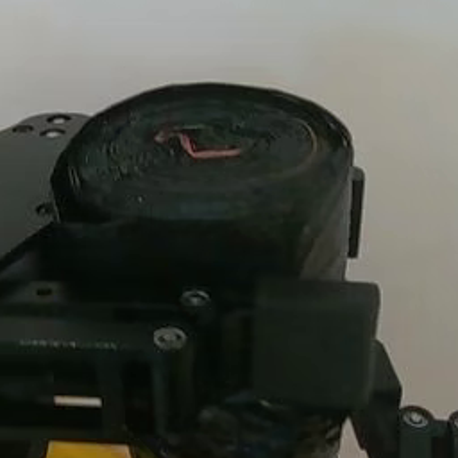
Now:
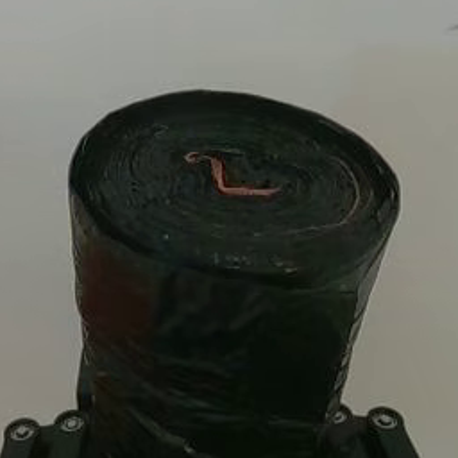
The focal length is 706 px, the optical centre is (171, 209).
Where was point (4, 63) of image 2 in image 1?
out of view
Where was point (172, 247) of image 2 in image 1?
on the gripper
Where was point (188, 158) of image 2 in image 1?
on the gripper
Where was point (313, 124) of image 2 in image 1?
on the gripper
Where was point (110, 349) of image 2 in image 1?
on the gripper
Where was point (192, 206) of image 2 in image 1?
on the gripper
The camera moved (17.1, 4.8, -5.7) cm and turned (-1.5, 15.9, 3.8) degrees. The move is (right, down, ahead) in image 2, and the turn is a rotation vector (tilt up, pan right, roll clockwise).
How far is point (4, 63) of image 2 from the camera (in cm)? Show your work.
In image 1: out of view, so can't triangulate
Estimated depth ~ 25.2 cm
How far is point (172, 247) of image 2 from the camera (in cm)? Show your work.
In image 1: it moves with the camera, so can't triangulate
Estimated depth ~ 9.5 cm
